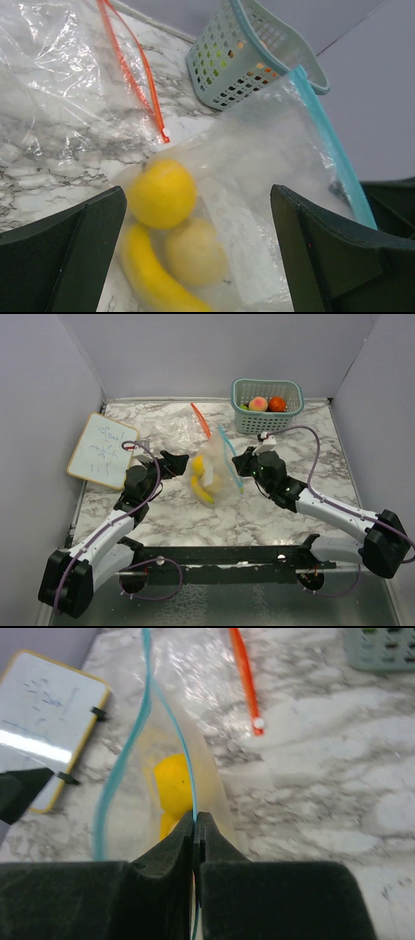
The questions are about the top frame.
Q: Need depth of the bagged banana @ (147, 272) from the camera. [centimetres] Answer in JSON.
A: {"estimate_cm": 25.8}
Q: dist point (117, 281) to the bagged banana @ (147, 272), in centimetres? Answer in JSON.
A: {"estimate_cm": 4.4}
Q: Taking depth into account, what's the distance between point (367, 29) and point (376, 237), in centimetres? Answer in JSON.
A: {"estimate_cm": 89.3}
Q: i need the depth for point (26, 154)
[centimetres] Answer in JSON.
A: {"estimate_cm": 27.5}
Q: Under 20 centimetres from the camera, point (117, 281)? Answer in JSON.
A: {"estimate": false}
Q: is point (24, 135) further away than 10 centimetres from cam
Answer in JSON.
A: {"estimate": true}
Q: What depth would a depth sensor at the camera report for point (149, 11), in centimetres? Answer in JSON.
A: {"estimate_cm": 55.4}
